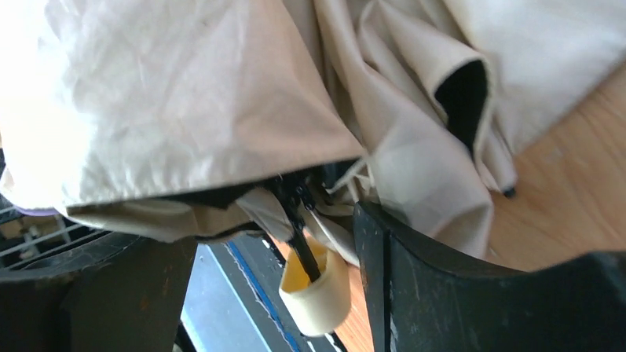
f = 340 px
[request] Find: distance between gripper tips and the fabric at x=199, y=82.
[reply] roughly 86 millimetres
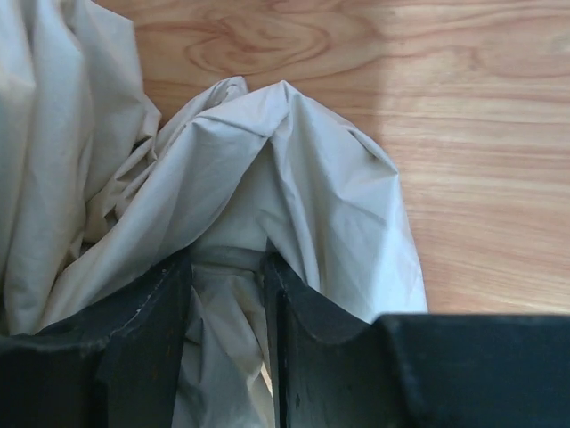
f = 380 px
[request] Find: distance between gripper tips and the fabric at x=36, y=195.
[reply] roughly 70 millimetres
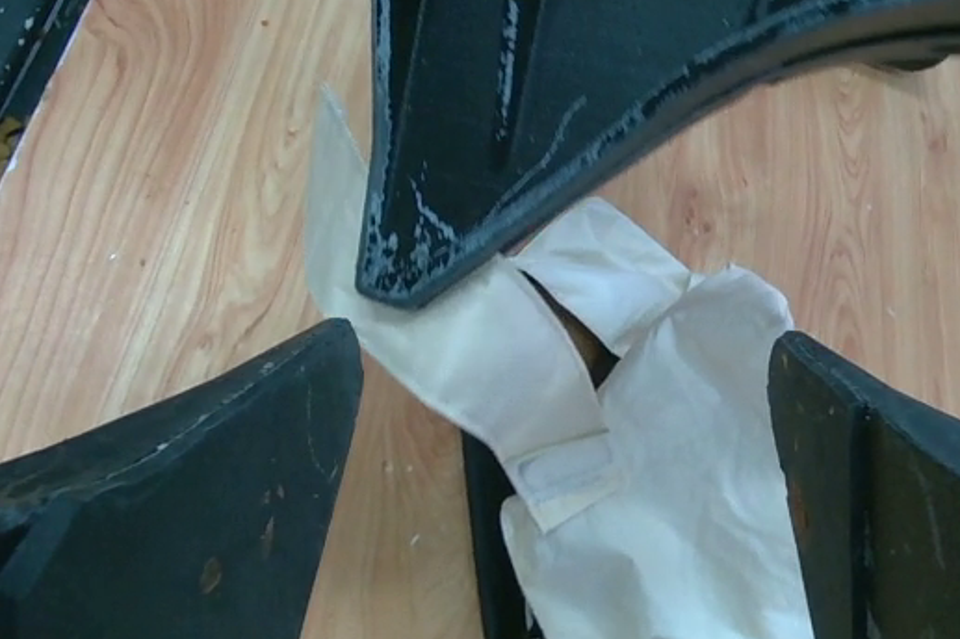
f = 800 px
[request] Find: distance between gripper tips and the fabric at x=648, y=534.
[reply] roughly 105 millimetres
